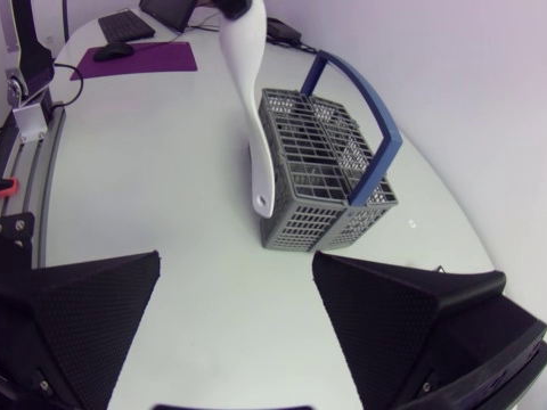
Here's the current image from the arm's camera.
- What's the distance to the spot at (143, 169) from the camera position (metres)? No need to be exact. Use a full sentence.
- Looking through the camera, the spot at (143, 169) is about 0.36 m away.
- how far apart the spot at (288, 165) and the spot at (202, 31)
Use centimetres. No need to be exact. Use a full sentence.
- In the real scene, the spot at (288, 165) and the spot at (202, 31) are separated by 88 cm, point to point.
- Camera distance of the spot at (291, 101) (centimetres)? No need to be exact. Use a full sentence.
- The spot at (291, 101) has a depth from the camera of 37 cm.
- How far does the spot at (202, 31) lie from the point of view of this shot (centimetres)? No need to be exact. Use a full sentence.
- From the viewpoint of this photo, the spot at (202, 31) is 82 cm away.
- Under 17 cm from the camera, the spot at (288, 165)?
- nope
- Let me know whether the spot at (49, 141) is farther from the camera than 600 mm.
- nope
